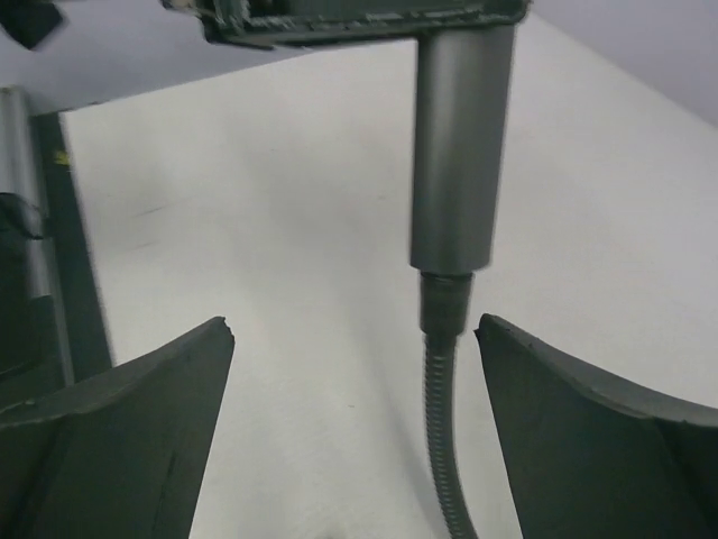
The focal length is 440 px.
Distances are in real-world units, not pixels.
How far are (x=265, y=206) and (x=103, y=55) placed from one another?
35.9 cm

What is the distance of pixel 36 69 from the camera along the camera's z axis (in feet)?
1.801

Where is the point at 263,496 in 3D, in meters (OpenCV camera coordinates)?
(-0.062, 0.142, 0.279)

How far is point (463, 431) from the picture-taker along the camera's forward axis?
307 mm

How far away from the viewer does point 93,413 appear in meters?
0.073

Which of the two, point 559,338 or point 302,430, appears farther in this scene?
point 559,338

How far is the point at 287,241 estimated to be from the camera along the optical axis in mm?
406

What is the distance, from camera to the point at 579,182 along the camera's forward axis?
46.6 centimetres

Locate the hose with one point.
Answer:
(451, 449)

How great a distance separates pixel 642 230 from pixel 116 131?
0.576 m

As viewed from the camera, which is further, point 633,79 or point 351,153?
point 633,79

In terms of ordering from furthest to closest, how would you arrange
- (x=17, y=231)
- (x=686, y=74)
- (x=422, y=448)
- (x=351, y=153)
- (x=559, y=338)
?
(x=686, y=74) > (x=351, y=153) > (x=17, y=231) > (x=559, y=338) > (x=422, y=448)

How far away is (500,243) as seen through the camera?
41.2 centimetres

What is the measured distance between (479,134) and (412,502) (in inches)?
9.26

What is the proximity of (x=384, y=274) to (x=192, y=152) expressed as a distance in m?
0.263

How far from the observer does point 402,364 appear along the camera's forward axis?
1.103ft

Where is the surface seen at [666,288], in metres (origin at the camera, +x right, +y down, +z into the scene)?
(0.274, 0.011, 0.387)

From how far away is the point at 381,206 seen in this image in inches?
17.20
